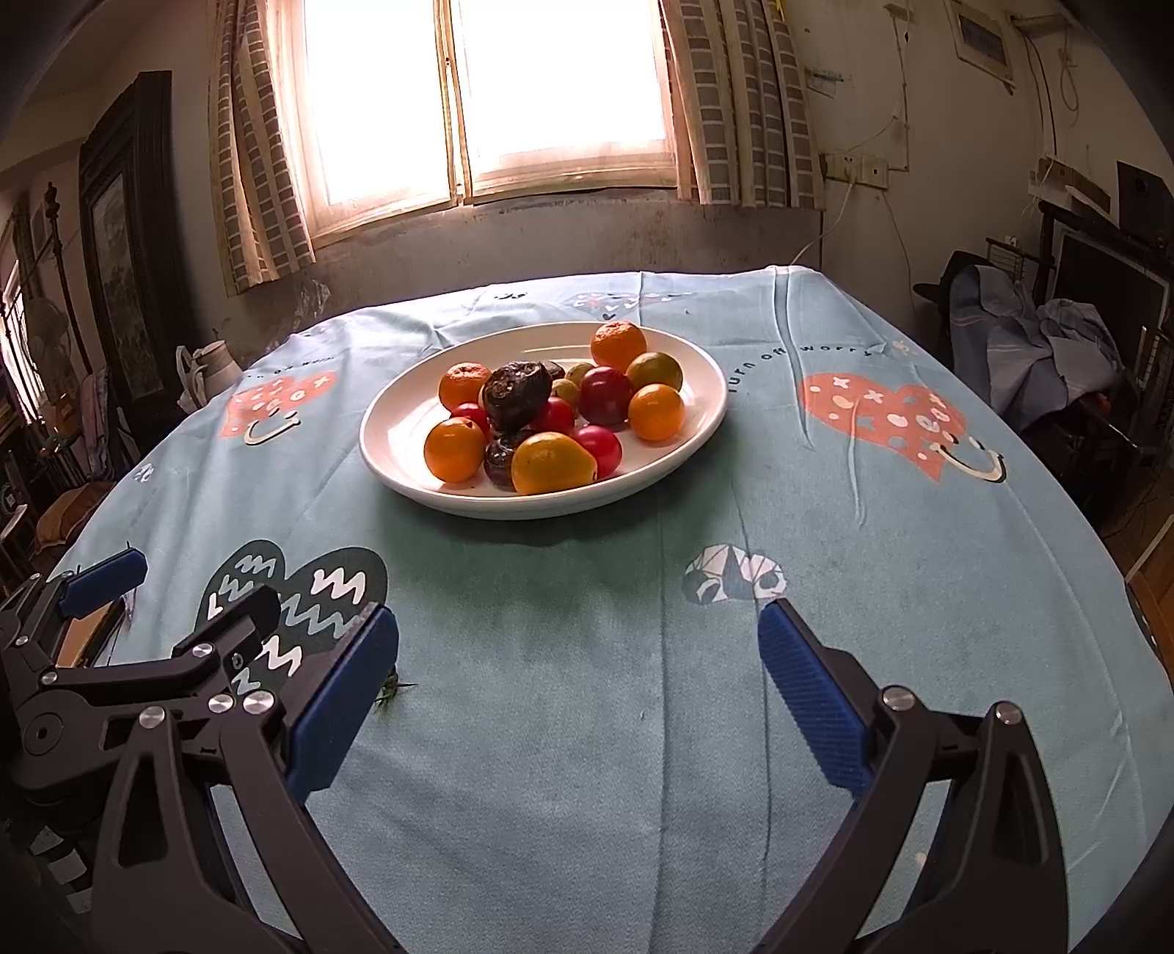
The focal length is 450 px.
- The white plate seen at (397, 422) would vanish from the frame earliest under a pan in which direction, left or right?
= right
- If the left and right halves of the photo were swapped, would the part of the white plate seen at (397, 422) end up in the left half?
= no
